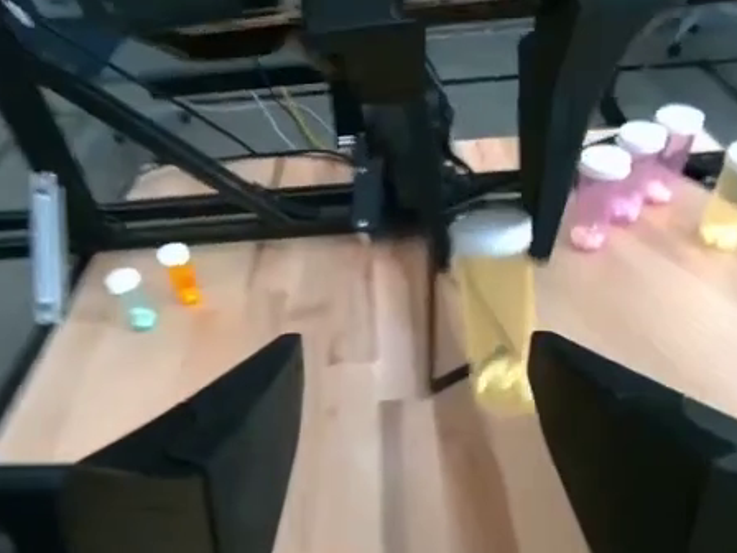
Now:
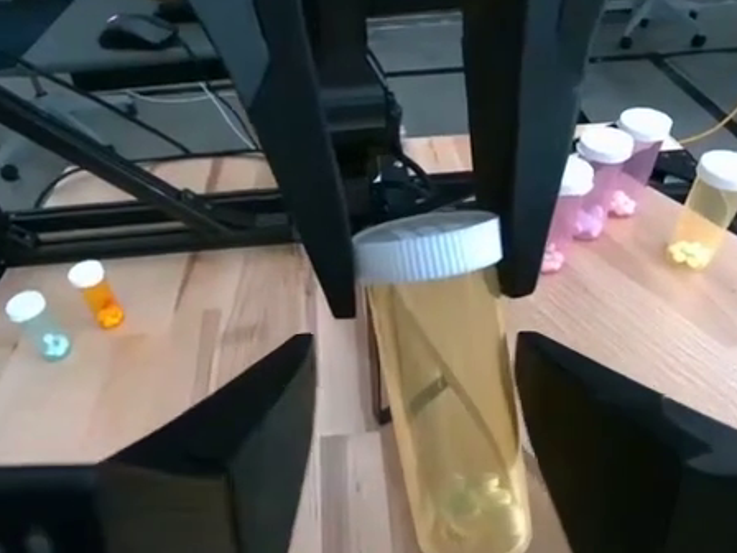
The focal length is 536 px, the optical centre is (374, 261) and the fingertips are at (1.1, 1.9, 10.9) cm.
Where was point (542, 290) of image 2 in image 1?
[584, 265]
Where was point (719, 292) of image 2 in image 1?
out of view
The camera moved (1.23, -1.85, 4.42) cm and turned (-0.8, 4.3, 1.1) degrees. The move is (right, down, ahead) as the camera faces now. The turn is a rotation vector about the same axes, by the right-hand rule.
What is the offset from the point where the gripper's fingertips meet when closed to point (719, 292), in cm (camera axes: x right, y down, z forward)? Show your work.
In image 1: out of view, so can't triangulate
Depth ≈ 27.7 cm
Right of the camera ≈ 18.0 cm
Down from the camera ≈ 1.6 cm
From the fingertips = (right, down, depth) - fingertips = (18.0, 1.6, 27.7) - (1.1, 1.9, 10.9) = (16.9, -0.3, 16.8) cm
Is that point where the fingertips would close? no
